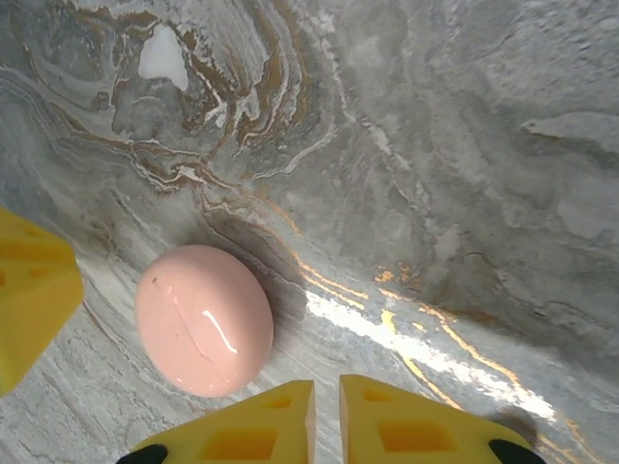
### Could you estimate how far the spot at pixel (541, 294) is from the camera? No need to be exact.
Estimated at 101 millimetres.

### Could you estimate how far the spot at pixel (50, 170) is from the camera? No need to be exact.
Estimated at 175 millimetres.

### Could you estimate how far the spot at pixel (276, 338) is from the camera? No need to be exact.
Estimated at 141 millimetres.

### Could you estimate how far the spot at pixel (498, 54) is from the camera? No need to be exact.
Estimated at 95 millimetres.

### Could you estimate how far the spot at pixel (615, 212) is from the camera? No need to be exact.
Estimated at 90 millimetres.

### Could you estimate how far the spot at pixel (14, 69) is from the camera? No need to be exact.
Estimated at 172 millimetres.

